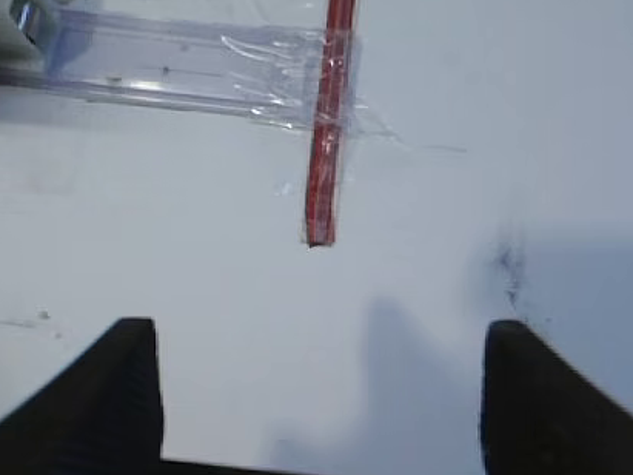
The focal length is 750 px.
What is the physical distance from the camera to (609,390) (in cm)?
26.2

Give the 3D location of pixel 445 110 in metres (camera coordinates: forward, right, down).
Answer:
(0.287, 0.050, -0.049)

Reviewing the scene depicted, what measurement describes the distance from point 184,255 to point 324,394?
6.9 cm

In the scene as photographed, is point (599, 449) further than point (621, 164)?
No

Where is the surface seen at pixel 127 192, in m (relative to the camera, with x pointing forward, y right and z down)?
(0.278, -0.070, -0.017)

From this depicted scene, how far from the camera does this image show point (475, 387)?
26.2 cm

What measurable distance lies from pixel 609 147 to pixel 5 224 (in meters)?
0.226

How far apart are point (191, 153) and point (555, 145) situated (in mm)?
138

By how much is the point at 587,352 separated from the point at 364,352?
0.253 ft

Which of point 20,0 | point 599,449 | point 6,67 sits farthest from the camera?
point 6,67

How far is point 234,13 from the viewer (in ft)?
0.974

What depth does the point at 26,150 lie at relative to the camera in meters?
0.281

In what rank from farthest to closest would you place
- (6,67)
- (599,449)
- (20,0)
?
(6,67) → (20,0) → (599,449)

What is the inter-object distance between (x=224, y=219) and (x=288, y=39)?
3.07 inches

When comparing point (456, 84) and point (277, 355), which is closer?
point (277, 355)

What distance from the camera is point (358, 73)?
0.291 m

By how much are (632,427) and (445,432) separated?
176mm

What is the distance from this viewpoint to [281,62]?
29.2 cm

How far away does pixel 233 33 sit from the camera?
295 millimetres

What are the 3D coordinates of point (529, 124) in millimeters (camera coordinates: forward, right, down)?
(286, 82, -44)

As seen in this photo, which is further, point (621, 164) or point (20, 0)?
point (621, 164)

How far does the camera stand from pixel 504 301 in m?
0.270

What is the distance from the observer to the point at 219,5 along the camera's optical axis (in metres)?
0.298
